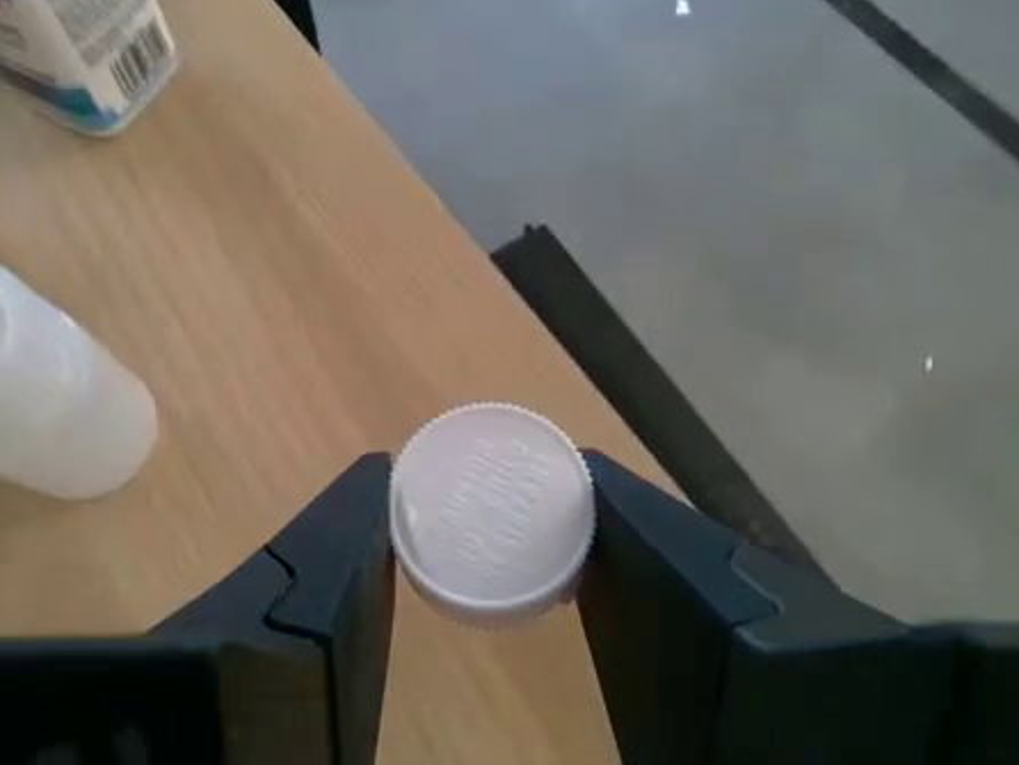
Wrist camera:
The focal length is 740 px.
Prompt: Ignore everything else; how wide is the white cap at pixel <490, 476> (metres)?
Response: Just about 0.024 metres.

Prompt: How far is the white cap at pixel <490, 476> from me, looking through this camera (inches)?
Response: Looks like 3.5 inches.

